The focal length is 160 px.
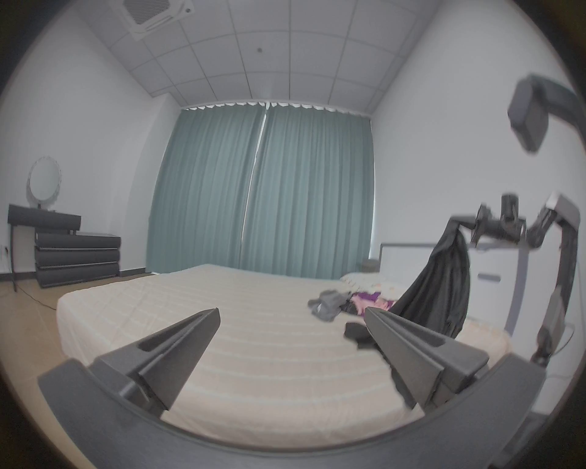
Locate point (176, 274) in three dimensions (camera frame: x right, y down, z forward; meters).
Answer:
(-0.903, 0.308, 1.040)

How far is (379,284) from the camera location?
111.2 centimetres

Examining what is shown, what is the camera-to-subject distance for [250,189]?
2.00 m

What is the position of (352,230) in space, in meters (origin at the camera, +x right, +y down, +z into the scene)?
(0.797, -0.061, 2.017)

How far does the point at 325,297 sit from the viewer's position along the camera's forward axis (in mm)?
787

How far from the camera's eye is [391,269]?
143.0cm

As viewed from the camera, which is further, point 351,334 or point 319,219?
point 319,219

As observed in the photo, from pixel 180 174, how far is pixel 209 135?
739 millimetres

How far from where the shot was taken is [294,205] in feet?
6.58

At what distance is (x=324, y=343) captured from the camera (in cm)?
51.0

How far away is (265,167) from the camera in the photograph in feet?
6.62

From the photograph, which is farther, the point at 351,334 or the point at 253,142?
the point at 253,142

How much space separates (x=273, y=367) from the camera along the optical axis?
0.36 m

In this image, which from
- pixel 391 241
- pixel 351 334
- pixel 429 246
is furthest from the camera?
pixel 391 241

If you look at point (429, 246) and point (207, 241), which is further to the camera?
point (207, 241)

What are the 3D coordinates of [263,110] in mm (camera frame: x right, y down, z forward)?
(-459, -1952, 2071)

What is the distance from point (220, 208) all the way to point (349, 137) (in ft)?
7.01

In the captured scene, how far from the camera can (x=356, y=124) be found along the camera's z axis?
2.10 meters

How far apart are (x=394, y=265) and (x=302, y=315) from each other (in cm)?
117.4

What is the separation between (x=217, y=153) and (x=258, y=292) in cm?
205.5

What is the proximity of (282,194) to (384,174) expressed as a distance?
4.454 feet

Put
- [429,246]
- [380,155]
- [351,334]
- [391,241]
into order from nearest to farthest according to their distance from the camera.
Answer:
[351,334] → [429,246] → [391,241] → [380,155]

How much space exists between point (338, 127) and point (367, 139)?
1.600 ft
